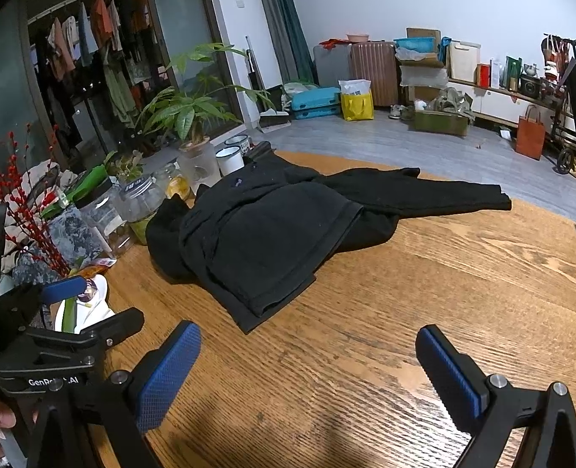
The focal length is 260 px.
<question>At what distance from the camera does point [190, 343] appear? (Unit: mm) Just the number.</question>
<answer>98</answer>
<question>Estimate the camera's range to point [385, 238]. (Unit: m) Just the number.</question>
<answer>0.359</answer>
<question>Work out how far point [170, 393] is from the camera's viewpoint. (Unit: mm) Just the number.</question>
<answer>77</answer>
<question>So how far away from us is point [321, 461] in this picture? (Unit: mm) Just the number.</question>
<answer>168</answer>
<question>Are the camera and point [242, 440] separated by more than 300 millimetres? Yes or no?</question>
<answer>No.</answer>
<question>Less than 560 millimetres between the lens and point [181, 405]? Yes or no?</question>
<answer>Yes.</answer>
